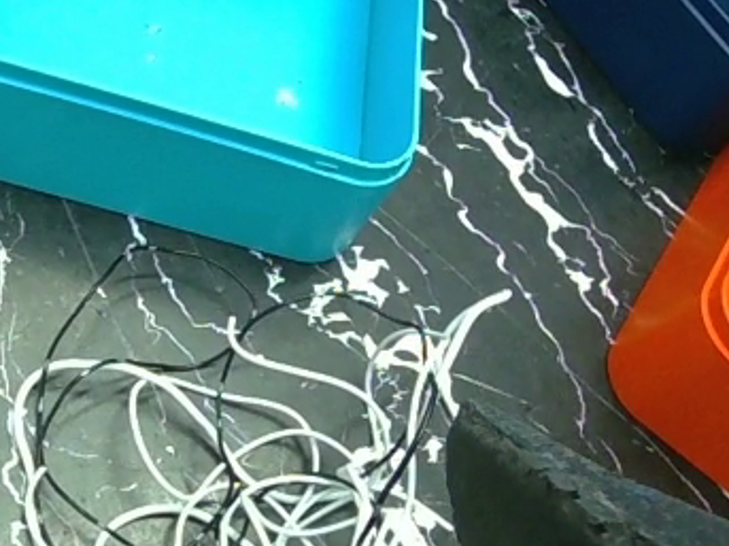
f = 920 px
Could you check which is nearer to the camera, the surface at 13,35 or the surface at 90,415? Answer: surface at 90,415
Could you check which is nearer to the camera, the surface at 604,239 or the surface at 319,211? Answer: surface at 319,211
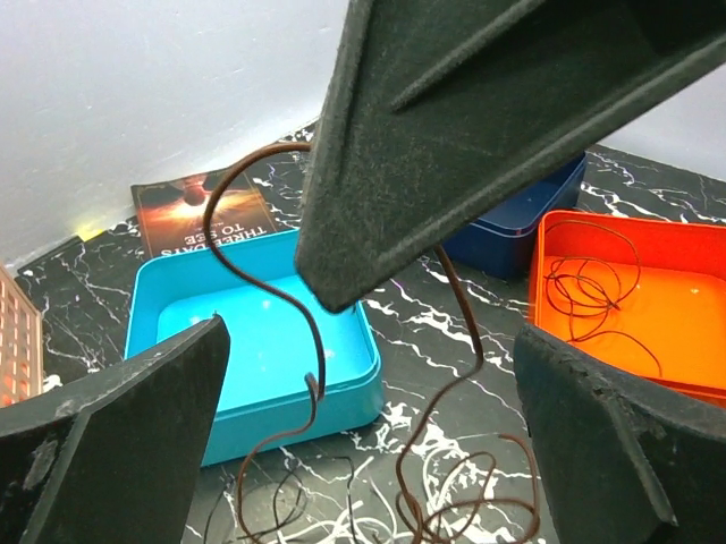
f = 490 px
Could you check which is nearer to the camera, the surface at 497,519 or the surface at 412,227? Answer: surface at 412,227
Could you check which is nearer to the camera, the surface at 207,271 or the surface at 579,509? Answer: surface at 579,509
